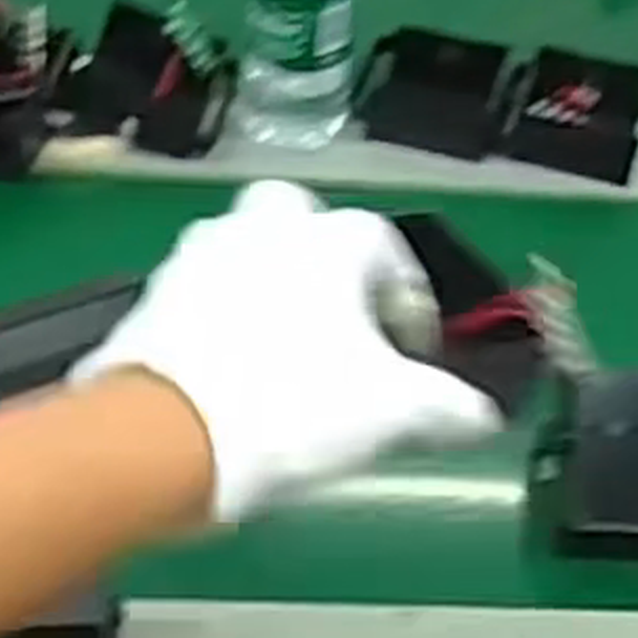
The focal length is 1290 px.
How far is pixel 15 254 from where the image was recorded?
807 millimetres

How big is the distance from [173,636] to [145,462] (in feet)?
0.78

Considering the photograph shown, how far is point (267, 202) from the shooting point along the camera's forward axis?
17.91 inches

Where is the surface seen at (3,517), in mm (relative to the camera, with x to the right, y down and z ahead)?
(-76, 47, 319)

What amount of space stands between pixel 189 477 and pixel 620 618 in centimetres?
31.6

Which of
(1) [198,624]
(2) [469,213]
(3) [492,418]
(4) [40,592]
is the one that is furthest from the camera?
(2) [469,213]

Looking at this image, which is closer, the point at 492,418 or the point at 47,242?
the point at 492,418

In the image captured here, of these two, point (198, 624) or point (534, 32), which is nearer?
point (198, 624)

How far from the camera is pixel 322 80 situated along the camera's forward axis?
2.610 ft

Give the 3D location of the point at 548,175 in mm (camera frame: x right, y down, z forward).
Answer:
(144, -90, 803)

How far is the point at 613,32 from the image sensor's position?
1.19 m

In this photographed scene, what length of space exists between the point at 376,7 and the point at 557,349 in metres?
0.84

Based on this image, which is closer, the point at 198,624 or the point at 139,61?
the point at 198,624

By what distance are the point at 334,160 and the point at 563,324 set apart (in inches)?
14.93

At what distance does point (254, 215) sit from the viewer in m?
0.45

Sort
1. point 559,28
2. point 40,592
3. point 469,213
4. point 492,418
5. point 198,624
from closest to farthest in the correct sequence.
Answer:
point 40,592 → point 492,418 → point 198,624 → point 469,213 → point 559,28

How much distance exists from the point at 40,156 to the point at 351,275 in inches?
15.15

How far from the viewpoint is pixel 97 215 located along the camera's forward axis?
0.78 m

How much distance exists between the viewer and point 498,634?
1.944ft

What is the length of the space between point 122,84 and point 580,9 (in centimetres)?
54.1

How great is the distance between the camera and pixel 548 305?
17.93 inches

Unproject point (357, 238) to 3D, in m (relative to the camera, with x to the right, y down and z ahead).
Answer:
(0.013, -0.028, 0.441)

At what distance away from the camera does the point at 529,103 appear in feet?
2.73
